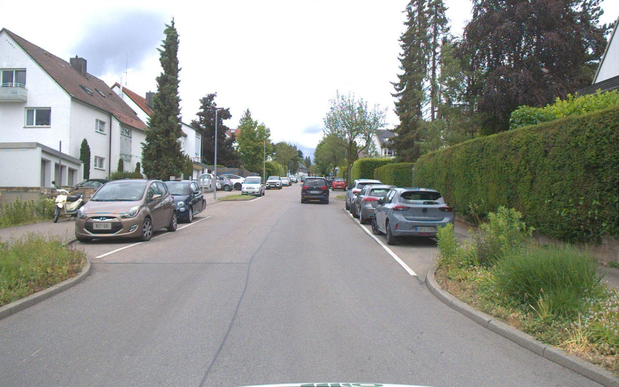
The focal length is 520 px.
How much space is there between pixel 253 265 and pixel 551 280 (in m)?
5.17

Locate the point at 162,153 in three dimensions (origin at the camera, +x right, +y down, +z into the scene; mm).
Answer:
(-11609, -2678, 39874)

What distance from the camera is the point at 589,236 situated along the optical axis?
10.3 metres

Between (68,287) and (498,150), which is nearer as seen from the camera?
(68,287)

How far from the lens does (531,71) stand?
36892 millimetres

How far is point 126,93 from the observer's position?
2368 inches

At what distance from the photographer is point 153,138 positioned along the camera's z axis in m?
40.0

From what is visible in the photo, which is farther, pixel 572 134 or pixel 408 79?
pixel 408 79

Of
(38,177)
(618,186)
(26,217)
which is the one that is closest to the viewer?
(618,186)

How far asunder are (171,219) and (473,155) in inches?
379

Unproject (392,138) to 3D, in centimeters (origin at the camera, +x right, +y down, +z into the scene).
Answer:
(641, -403, 4263)

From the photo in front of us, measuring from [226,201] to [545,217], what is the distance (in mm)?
23715

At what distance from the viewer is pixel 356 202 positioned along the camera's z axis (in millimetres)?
22293

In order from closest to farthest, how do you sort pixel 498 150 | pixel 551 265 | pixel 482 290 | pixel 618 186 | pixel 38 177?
pixel 551 265 → pixel 482 290 → pixel 618 186 → pixel 498 150 → pixel 38 177

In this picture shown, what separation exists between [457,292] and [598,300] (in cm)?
181

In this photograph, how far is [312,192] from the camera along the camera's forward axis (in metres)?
32.1

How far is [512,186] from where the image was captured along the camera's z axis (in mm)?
13576

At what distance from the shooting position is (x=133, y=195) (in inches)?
554

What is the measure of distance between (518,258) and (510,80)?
1153 inches

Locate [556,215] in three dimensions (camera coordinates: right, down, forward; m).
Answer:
(5.24, 0.53, 11.28)

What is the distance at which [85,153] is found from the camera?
121ft

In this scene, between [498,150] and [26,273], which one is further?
[498,150]

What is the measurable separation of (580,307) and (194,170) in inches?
1702
